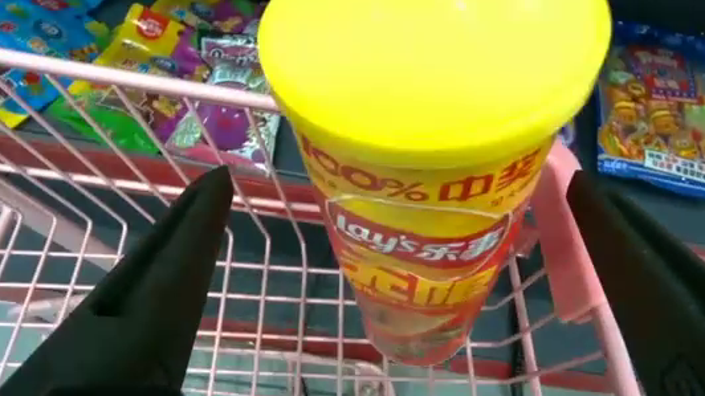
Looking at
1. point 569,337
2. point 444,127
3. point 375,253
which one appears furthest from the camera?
point 569,337

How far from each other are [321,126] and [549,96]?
43 mm

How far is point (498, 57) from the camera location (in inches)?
3.31

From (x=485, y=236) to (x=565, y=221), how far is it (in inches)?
3.02

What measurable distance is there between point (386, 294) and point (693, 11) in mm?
597

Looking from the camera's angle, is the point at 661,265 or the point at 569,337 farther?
the point at 569,337

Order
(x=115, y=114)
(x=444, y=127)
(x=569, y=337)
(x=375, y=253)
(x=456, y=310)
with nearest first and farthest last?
(x=444, y=127) < (x=375, y=253) < (x=456, y=310) < (x=115, y=114) < (x=569, y=337)

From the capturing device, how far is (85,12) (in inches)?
19.15

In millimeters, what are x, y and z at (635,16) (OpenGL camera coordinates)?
(348, 223, -519)

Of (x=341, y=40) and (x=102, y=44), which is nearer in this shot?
(x=341, y=40)

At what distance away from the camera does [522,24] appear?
0.087 m

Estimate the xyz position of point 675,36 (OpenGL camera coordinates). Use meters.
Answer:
(0.395, 0.198, -0.514)

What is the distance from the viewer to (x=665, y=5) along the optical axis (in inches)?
19.92

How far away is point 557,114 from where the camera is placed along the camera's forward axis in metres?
0.081

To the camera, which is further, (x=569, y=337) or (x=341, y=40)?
(x=569, y=337)

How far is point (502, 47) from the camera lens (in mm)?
85

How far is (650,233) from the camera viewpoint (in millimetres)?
97

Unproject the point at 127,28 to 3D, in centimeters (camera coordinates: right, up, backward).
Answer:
(-23.8, 17.9, -46.7)

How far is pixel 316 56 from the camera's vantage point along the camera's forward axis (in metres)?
0.090

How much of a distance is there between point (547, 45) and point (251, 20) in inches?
19.02

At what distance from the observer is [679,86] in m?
0.473

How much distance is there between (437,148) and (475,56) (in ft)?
0.071
